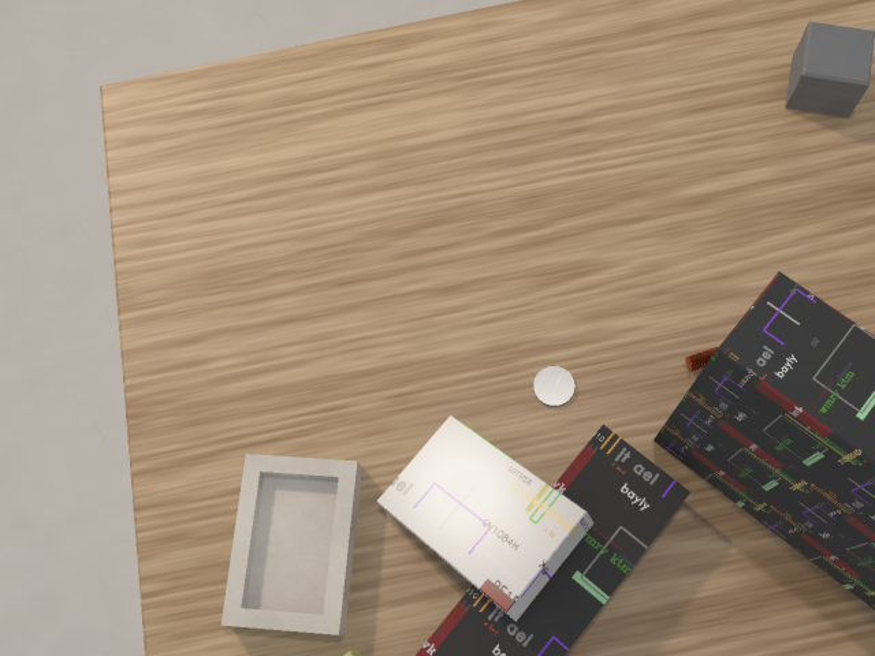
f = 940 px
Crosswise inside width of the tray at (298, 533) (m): 0.04
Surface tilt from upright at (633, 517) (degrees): 90
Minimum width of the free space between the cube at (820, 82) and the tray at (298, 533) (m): 0.29
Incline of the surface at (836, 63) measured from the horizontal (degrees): 0
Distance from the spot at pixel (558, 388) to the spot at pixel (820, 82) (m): 0.20
